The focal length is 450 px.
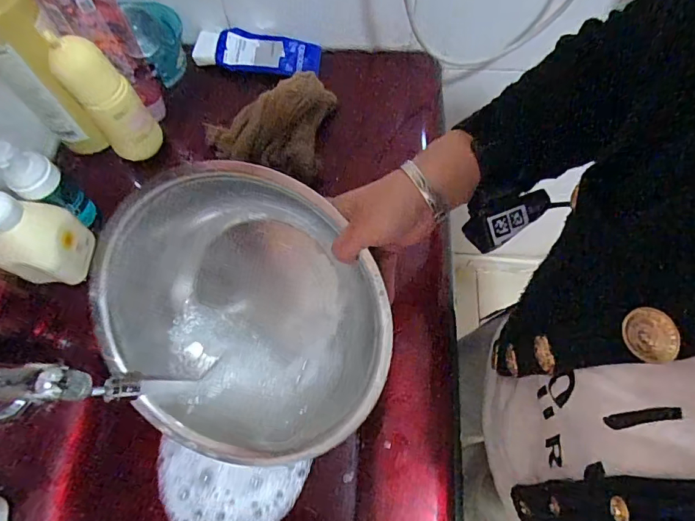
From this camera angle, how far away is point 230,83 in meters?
0.62

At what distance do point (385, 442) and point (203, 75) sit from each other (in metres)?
0.53

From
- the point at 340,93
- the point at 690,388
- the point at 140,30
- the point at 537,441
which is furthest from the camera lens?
the point at 340,93

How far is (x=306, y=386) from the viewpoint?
472 millimetres

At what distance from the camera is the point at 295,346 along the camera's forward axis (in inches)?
19.36

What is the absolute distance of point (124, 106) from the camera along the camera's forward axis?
1.636ft

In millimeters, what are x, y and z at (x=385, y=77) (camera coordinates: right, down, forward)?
(54, -263, 648)

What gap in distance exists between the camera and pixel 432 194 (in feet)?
1.11

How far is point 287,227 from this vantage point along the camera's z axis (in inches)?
18.59

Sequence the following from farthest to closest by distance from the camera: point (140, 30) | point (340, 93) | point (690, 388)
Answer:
point (340, 93) > point (140, 30) > point (690, 388)

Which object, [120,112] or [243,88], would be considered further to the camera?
[243,88]

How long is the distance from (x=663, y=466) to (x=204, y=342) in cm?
43.1

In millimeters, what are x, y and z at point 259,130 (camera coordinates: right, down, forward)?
(-102, -150, 523)

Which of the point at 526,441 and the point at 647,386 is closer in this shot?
the point at 647,386

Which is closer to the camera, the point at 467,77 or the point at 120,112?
the point at 120,112

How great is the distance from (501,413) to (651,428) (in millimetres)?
227

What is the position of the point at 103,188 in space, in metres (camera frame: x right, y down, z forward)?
(-0.323, -0.096, 0.596)

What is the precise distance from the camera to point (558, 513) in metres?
0.29

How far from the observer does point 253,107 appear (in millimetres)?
523

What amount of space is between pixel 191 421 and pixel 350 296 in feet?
0.69

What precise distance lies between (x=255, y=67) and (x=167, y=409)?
1.461 feet

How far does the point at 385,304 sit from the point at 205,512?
0.34 metres

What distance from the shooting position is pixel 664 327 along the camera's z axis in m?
0.20
